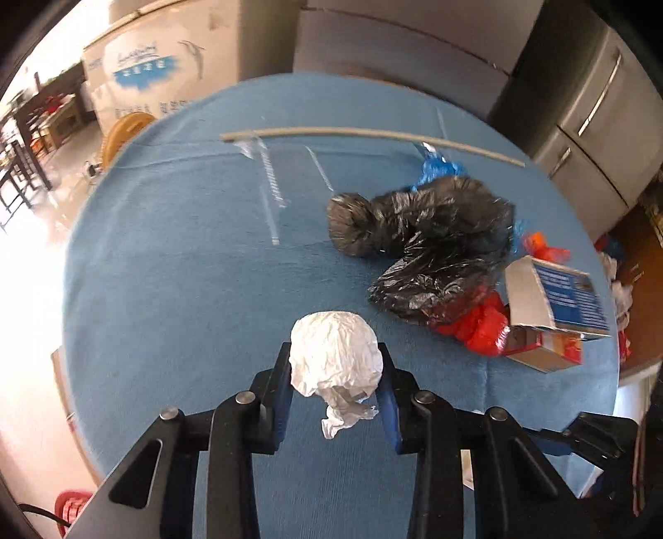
**Question:** Distance of the spot at (273, 475) from the lens in millimetres? Answer in JSON.
**Answer:** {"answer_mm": 118}

**Question:** Distance of the spot at (431, 432) from the lens in millimetres? Answer in JSON.
**Answer:** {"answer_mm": 59}

**Question:** Distance of the spot at (388, 387) from the lens in millimetres? Answer in JSON.
**Answer:** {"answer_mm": 85}

**Question:** Distance of the spot at (358, 251) from the lens in millimetres? Answer in JSON.
**Answer:** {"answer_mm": 184}

